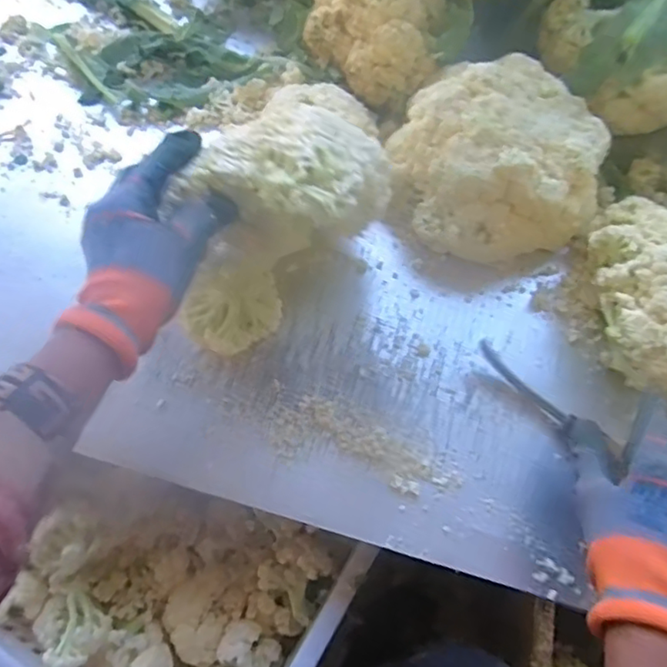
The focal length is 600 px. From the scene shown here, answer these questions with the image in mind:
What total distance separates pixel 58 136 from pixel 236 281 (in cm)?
25.7

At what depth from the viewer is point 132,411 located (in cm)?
47.8

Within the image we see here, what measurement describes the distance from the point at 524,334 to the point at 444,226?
0.378 ft

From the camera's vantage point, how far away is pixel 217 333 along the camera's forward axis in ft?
1.532

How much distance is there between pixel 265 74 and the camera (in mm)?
583

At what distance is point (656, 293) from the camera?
44.6cm

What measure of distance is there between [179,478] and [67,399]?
0.159 m

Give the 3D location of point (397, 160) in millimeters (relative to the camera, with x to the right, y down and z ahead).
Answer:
(57, -153, 515)

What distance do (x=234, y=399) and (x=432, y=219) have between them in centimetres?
22.2

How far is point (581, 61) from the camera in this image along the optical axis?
513mm

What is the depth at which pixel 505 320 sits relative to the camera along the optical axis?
0.519m

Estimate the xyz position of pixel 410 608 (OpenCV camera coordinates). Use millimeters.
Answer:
(90, 320, 737)

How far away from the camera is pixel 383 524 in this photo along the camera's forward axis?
0.460 meters

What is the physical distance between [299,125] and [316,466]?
25.4cm

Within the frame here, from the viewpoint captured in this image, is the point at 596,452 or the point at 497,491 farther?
the point at 497,491

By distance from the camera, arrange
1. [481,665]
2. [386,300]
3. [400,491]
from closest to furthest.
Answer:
1. [481,665]
2. [400,491]
3. [386,300]

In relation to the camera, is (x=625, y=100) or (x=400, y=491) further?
(x=625, y=100)

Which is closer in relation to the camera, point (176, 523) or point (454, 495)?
point (454, 495)

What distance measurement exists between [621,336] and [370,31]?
326mm

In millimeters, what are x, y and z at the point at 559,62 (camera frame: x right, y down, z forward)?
(207, -250, 530)

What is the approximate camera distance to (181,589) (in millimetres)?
537

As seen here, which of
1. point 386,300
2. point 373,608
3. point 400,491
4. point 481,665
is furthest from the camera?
point 373,608

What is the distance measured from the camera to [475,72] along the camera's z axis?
1.558 feet
